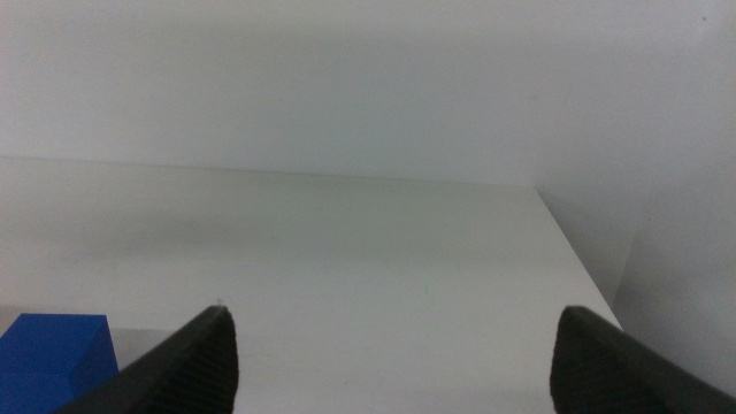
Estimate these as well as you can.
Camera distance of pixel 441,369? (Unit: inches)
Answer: 14.3 in
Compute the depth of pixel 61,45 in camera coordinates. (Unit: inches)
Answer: 22.9 in
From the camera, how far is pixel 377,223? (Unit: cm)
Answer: 55.3 cm
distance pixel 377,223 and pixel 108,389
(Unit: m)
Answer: 0.476 m
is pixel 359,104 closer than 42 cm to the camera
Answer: No
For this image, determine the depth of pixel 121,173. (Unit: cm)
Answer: 63.2 cm
